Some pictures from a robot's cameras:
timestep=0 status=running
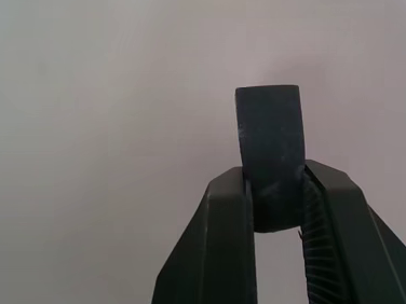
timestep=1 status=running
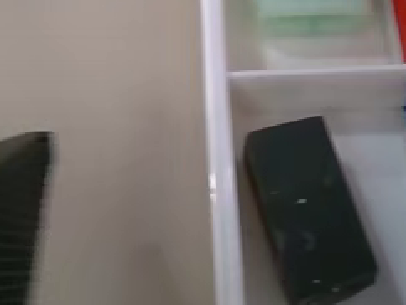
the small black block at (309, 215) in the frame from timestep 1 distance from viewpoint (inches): 4.6
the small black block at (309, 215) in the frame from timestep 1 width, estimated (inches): 0.7
